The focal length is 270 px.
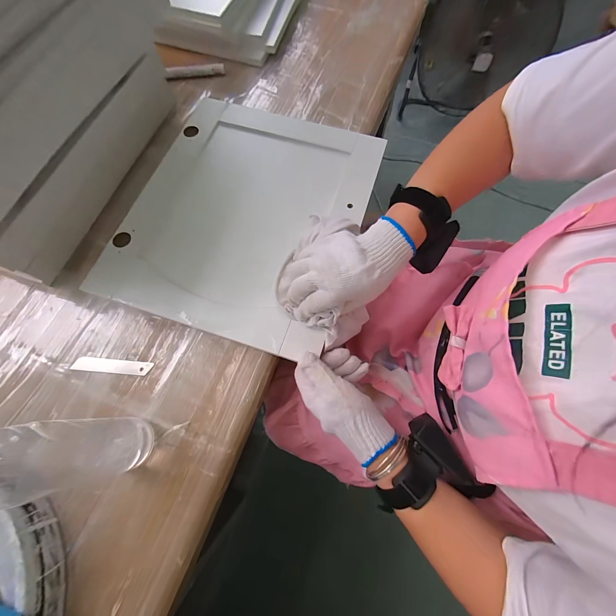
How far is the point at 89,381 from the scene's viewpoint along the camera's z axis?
341mm

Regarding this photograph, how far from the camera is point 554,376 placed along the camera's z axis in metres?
0.194

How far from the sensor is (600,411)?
0.170 m

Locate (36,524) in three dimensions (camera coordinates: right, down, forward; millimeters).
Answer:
(-272, 217, 275)

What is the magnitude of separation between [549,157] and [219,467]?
0.456m

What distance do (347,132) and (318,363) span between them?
38.8 centimetres

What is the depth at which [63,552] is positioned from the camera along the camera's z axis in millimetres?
280

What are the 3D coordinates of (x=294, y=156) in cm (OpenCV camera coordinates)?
(-2.3, -25.2, 45.8)

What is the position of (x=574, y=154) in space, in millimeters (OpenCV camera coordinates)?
(227, -130, 233)

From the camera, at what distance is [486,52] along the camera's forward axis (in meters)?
1.150

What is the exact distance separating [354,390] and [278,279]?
6.73 inches

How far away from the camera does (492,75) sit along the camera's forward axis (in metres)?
1.238

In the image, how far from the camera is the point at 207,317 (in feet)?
1.170

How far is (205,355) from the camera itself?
0.353 meters

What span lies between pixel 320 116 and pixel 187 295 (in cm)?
39.7

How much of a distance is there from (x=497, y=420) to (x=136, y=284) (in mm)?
433

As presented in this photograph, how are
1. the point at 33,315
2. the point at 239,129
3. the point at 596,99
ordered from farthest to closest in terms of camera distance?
the point at 239,129
the point at 33,315
the point at 596,99

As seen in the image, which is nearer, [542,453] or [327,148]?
[542,453]

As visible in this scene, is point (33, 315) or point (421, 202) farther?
point (33, 315)

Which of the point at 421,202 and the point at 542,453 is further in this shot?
the point at 421,202

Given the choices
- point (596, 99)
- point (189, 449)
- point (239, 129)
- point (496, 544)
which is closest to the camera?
point (596, 99)

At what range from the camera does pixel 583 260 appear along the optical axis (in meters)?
0.192

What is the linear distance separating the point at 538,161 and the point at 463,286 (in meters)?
0.173
